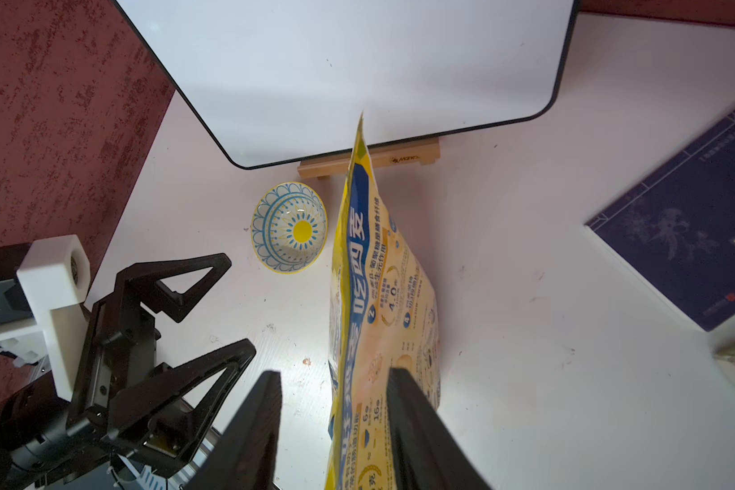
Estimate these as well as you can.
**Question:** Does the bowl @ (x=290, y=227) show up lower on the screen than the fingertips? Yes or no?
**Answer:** No

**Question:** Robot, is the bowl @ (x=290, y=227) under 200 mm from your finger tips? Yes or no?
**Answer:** No

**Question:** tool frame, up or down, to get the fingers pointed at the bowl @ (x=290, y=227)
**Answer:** Down

